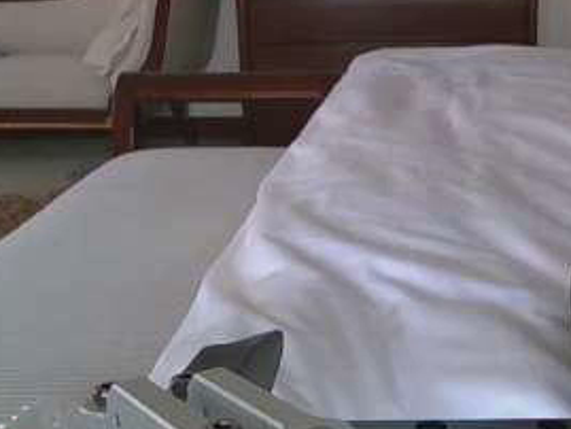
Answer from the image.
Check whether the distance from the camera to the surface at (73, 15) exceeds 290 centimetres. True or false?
True
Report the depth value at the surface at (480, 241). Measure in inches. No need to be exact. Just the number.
26
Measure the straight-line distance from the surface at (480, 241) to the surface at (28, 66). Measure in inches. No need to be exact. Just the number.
115
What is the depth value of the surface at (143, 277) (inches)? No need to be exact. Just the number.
44
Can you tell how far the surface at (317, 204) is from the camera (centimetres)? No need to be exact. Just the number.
78
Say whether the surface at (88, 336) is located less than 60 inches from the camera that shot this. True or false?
True
